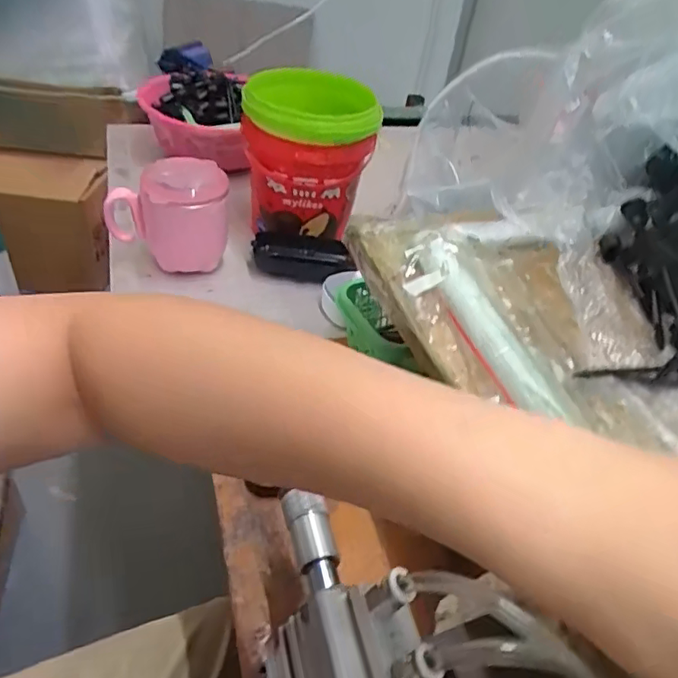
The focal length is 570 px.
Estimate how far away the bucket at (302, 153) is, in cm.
59.5
